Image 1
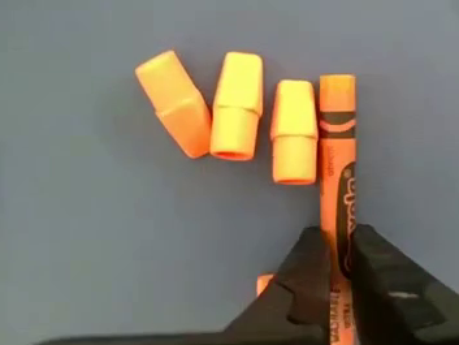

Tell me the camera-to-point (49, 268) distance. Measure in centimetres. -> 10.6
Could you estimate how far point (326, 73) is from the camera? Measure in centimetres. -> 9.5
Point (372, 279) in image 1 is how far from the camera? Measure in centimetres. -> 7.4
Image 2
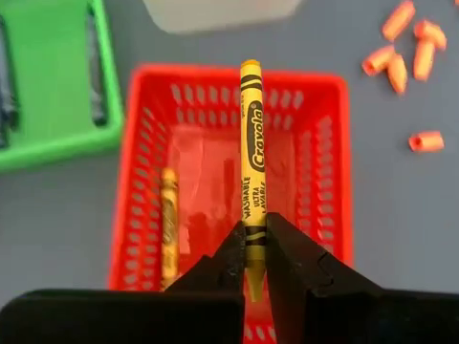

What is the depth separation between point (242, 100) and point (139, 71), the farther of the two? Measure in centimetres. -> 4.7
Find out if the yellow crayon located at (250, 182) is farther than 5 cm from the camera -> Yes.
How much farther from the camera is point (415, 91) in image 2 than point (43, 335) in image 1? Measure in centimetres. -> 12.2
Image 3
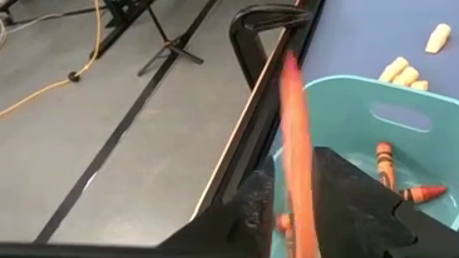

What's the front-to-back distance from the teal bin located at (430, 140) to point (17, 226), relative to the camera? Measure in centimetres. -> 146.0
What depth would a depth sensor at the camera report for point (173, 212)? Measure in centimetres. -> 141.7
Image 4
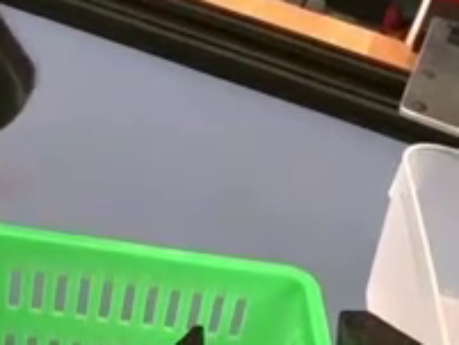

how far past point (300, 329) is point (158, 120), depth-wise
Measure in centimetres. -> 17.3
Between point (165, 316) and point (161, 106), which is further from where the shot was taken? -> point (161, 106)
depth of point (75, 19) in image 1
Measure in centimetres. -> 9.7
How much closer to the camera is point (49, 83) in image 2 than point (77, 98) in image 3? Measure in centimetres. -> 203.1
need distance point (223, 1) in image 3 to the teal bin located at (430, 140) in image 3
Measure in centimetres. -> 241.0
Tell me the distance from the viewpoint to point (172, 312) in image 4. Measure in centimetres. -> 23.0
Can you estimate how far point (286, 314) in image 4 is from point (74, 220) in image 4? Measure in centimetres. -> 12.2
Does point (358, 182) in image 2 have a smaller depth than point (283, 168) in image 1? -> No.
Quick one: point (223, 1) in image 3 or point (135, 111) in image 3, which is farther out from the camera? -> point (223, 1) in image 3
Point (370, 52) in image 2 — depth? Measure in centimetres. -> 23.3
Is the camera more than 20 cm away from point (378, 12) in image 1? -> No.
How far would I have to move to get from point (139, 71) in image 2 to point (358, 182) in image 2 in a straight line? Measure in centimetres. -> 15.6
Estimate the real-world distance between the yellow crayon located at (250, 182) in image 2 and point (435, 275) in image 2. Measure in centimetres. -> 17.4
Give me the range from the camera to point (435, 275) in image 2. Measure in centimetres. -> 20.5
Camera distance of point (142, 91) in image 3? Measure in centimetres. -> 203.9
